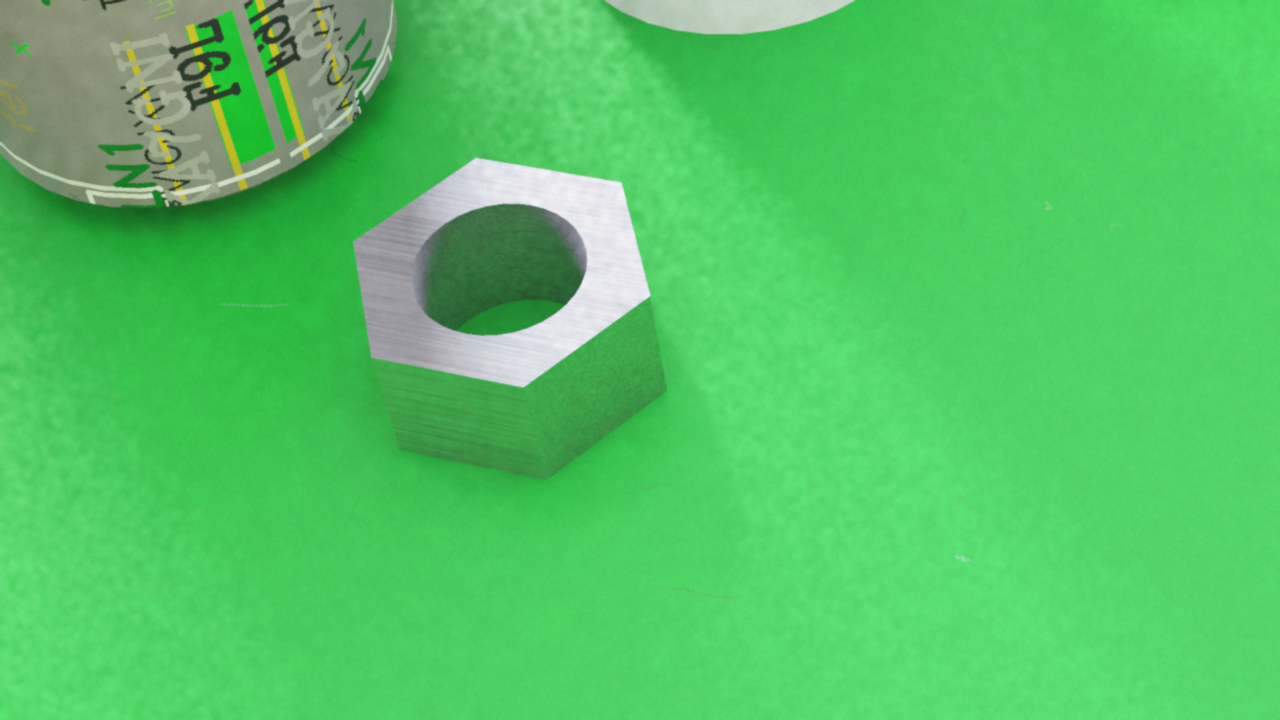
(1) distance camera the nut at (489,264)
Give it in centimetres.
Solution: 39.3 cm
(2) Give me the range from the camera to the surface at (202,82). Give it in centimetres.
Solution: 39.6 cm
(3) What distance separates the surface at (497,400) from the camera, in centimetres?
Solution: 36.6 cm
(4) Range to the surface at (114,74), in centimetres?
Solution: 39.3 cm
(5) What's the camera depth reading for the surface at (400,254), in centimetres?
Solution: 38.0 cm
